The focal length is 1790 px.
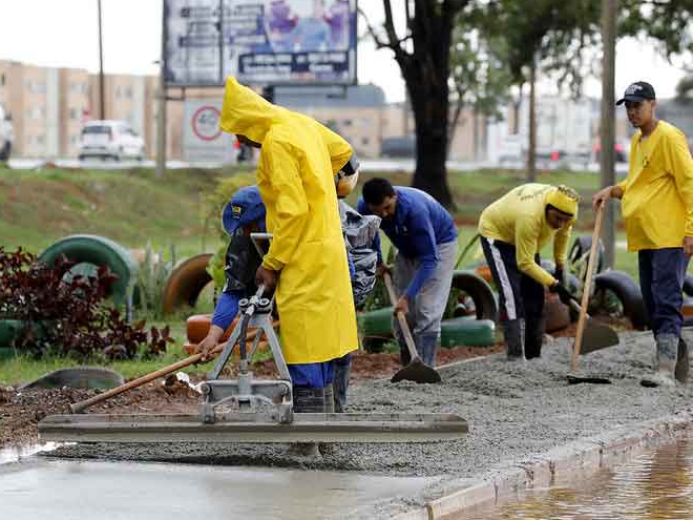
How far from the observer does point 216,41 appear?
3958 cm

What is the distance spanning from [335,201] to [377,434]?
1153mm

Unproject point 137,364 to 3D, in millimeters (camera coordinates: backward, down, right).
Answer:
(-12424, 723, -1457)

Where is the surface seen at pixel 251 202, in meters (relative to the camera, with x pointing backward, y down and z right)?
(-8.89, -0.29, -0.47)

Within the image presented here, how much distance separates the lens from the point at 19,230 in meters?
30.5

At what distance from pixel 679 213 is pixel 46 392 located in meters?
4.25

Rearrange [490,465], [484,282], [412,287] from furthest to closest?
1. [484,282]
2. [412,287]
3. [490,465]

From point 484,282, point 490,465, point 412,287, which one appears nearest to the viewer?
point 490,465

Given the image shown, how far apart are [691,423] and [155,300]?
7.25 meters

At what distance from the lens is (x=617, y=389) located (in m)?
11.6

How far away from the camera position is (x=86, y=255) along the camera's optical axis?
16.1 meters

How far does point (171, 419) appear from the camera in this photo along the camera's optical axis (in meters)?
8.34

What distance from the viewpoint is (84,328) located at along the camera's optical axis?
12763 mm

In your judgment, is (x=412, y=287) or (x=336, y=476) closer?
(x=336, y=476)

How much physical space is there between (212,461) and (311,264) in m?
1.04

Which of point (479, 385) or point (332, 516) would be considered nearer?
point (332, 516)

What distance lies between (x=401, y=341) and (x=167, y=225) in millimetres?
22989

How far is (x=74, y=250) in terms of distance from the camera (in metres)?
16.0

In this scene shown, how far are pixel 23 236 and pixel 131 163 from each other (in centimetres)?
1985

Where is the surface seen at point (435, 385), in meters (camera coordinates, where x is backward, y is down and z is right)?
(-11.47, 0.80, 0.57)

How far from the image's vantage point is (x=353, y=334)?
334 inches

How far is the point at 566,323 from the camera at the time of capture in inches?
607
